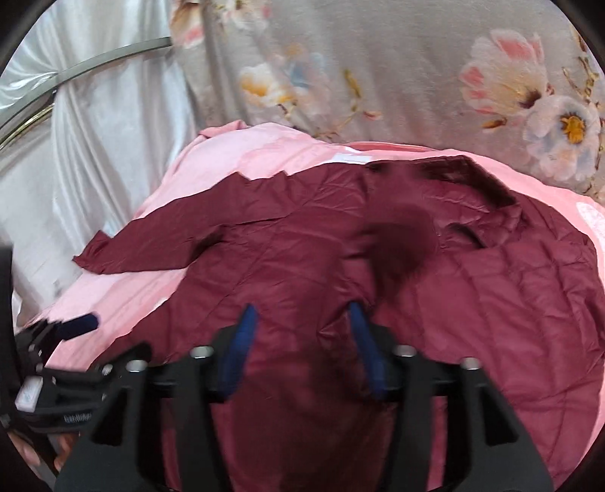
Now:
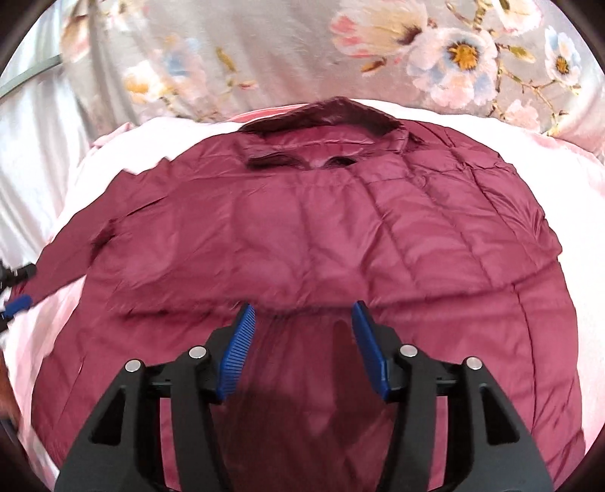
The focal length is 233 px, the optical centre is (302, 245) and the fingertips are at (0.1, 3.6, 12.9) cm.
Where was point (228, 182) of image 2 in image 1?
[351, 221]
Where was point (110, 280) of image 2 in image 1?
[217, 288]
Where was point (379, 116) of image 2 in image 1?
[499, 187]
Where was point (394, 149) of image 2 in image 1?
[508, 227]
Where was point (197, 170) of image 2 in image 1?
[319, 198]
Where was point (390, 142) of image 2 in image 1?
[505, 218]
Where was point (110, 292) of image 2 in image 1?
[215, 301]
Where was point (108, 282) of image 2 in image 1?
[213, 290]
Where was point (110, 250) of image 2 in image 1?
[218, 256]
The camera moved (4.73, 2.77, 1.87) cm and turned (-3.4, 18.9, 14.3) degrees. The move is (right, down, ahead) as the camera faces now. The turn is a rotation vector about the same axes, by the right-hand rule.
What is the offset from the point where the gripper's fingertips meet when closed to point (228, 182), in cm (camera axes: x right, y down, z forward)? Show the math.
Same point in image 1: (351, 221)
Lens distortion: too large to triangulate
Depth ≈ 26.5 cm
Right of the camera ≈ -9.0 cm
Down from the camera ≈ -7.6 cm
From the fingertips = (right, down, depth) - fingertips = (-9.0, -7.6, 26.5) - (0.1, 3.6, 12.9) = (-9.1, -11.2, 13.6) cm
Between the fingers? no
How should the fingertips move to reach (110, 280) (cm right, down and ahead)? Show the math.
Same point in image 1: (217, 288)
Lens distortion: too large to triangulate
Depth ≈ 18.2 cm
Right of the camera ≈ -20.2 cm
Down from the camera ≈ 3.6 cm
From the fingertips = (right, down, depth) - fingertips = (-20.2, 3.6, 18.2) - (0.1, 3.6, 12.9) = (-20.3, 0.0, 5.3) cm
Between the fingers? no
